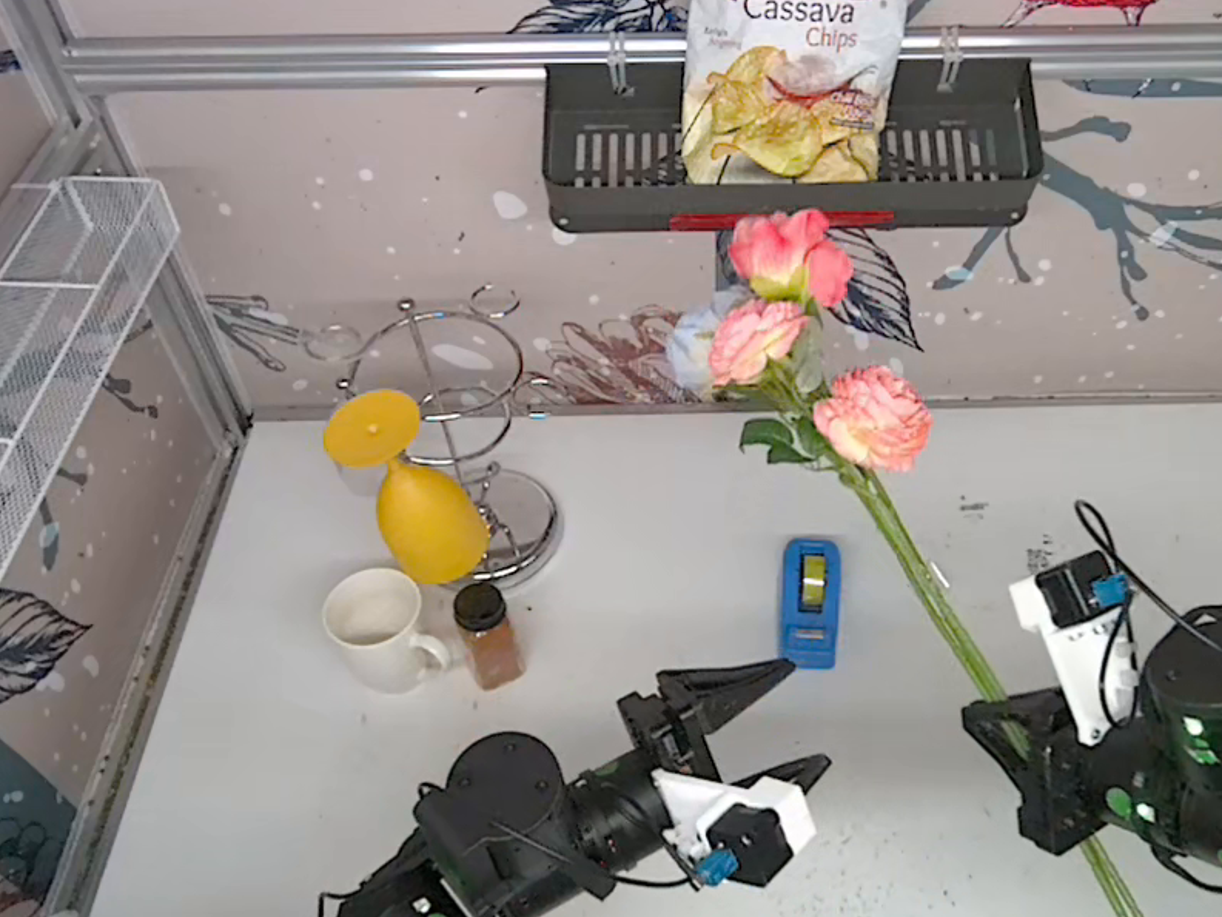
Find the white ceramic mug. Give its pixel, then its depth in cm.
(373, 615), 99.1 cm
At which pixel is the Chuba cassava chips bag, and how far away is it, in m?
(794, 37), 0.863 m
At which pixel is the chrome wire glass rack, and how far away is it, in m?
(458, 356), 1.225 m
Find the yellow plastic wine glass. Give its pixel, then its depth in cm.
(429, 526), 92.1 cm
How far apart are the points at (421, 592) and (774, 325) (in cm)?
42.4
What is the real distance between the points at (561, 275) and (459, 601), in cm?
37.5
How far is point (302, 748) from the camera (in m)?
0.979
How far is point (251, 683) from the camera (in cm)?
102.2
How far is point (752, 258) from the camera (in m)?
0.770
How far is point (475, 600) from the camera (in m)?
0.962
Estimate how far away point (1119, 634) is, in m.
0.541
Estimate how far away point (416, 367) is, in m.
0.938
